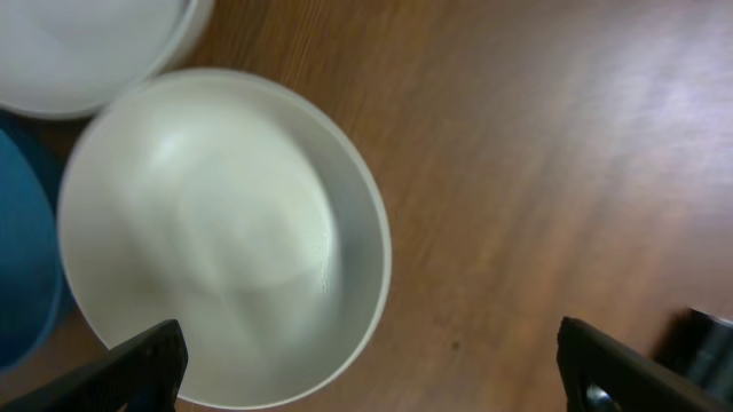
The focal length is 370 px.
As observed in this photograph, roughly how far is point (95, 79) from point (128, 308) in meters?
0.16

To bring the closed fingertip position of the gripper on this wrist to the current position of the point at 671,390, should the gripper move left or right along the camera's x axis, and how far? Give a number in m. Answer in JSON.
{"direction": "right", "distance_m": 0.051}

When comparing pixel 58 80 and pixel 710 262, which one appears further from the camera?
pixel 58 80

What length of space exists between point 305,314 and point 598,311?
0.655 feet

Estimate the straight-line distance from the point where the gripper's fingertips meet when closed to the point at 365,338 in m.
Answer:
0.13

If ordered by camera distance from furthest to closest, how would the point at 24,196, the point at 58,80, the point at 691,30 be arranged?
the point at 24,196 → the point at 58,80 → the point at 691,30

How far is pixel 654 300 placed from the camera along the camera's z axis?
0.24 meters

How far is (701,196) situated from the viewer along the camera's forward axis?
22.6cm

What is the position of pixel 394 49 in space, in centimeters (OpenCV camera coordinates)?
(2.0, -9.8, 23.4)

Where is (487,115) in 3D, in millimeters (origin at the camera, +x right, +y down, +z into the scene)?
(78, -56, 233)

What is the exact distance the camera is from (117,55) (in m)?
0.25

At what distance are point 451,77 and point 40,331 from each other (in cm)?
32.1

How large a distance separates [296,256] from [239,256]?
42mm

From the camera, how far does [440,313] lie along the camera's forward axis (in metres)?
0.26

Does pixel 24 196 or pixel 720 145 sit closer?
pixel 720 145

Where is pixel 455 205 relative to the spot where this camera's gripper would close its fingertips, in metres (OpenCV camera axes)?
(0.061, -0.034, 0.149)

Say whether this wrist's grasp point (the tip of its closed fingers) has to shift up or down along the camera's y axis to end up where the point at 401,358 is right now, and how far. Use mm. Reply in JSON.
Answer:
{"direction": "down", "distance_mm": 76}

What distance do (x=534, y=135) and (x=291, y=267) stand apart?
18.3 cm

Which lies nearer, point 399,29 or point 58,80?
point 399,29

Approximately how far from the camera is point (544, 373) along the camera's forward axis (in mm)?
256

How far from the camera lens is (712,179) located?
0.22 m

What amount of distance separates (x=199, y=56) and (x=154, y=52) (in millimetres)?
32

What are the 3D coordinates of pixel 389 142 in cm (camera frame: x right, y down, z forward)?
(1.7, -4.0, 24.3)

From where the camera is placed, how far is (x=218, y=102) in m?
0.23

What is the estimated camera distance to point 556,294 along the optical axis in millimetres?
246

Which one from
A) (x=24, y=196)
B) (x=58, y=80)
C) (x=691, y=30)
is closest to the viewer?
(x=691, y=30)

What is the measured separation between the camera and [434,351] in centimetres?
26.2
